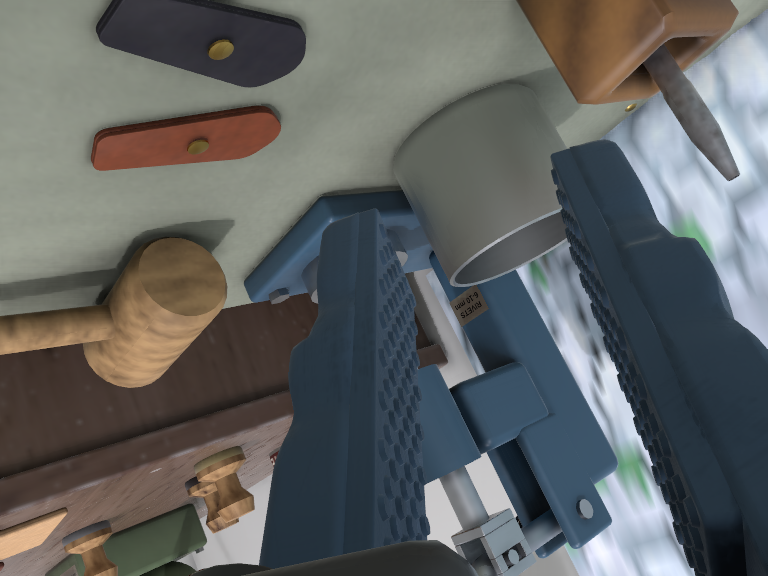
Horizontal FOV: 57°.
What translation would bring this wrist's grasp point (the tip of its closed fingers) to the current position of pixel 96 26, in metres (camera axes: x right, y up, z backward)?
(-0.089, 0.071, -0.076)

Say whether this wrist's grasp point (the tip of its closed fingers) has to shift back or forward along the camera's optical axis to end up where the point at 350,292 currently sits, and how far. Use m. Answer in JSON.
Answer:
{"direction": "back", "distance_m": 0.024}

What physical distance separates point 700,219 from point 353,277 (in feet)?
1.416

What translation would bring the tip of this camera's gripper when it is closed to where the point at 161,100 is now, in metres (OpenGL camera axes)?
(-0.084, 0.061, -0.123)

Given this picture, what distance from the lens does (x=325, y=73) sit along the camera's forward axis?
290 millimetres

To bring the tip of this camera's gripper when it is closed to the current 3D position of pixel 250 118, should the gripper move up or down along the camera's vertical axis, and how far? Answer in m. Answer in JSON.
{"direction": "up", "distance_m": 0.062}

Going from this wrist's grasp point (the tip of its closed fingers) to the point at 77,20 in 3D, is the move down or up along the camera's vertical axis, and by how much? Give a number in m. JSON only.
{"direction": "up", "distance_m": 0.072}

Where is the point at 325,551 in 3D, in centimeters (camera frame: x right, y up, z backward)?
(-0.6, -2.8, -7.5)

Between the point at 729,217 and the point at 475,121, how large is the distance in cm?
21.6

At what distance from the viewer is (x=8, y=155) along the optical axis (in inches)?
9.85

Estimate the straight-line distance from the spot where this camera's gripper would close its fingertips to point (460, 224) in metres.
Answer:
0.226

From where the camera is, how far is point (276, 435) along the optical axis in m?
0.606

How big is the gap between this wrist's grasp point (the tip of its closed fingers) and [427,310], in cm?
55.8

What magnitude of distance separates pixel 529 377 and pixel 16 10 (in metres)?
0.369

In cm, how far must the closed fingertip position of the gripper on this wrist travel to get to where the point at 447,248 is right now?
23.5

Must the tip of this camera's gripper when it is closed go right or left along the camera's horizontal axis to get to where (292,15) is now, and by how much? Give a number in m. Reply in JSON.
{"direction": "left", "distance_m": 0.035}

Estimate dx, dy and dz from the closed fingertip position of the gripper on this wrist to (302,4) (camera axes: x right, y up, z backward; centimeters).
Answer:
(-3.1, 9.1, -10.9)

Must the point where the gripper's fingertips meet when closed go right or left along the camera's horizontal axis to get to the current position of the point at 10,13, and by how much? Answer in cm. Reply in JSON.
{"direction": "left", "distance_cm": 10.6}

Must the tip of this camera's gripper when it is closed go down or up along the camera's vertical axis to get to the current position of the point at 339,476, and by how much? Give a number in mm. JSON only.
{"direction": "down", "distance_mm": 29}

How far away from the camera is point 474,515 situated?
1.337 ft
